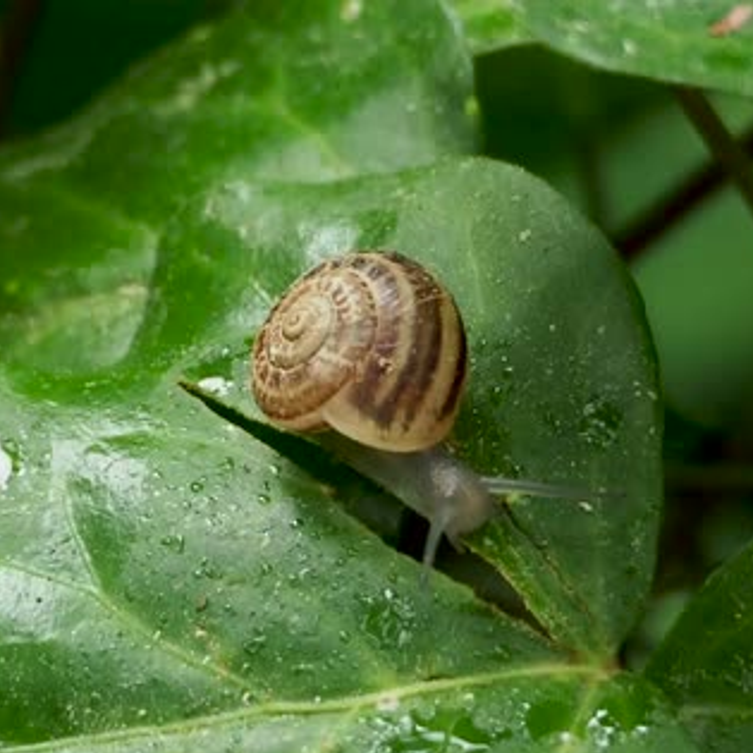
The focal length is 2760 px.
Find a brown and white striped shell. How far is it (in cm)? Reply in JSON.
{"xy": [364, 354], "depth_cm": 23.1}
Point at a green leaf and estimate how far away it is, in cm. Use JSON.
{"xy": [517, 357], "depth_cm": 21.9}
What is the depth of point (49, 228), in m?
0.251
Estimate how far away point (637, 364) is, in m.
0.214
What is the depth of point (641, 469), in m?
0.213
